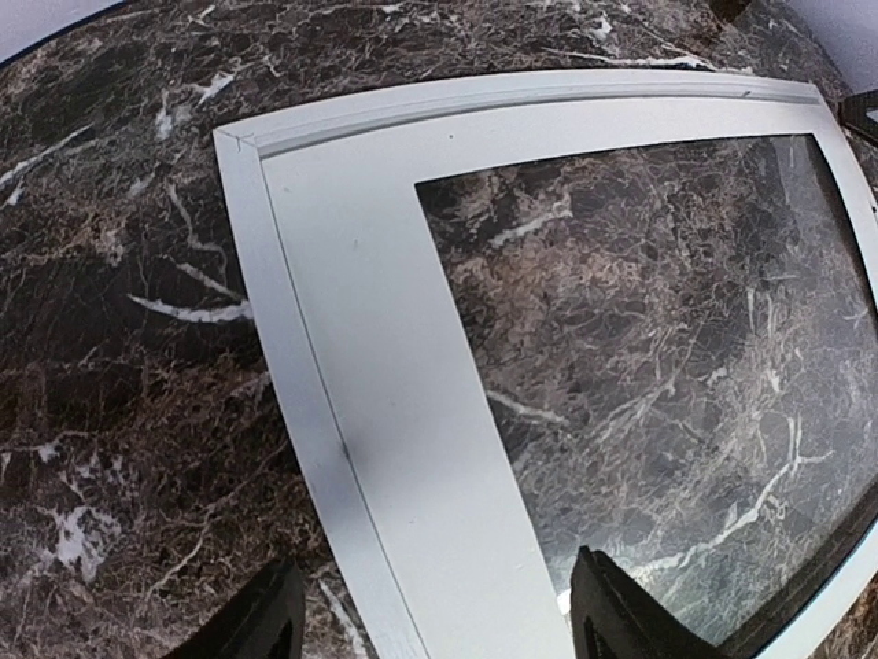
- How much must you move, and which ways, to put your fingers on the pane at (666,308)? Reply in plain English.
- Head 103 mm right, 18 mm up and 118 mm forward.
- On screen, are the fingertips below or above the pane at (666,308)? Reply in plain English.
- In the picture, the fingertips are below the pane at (666,308).
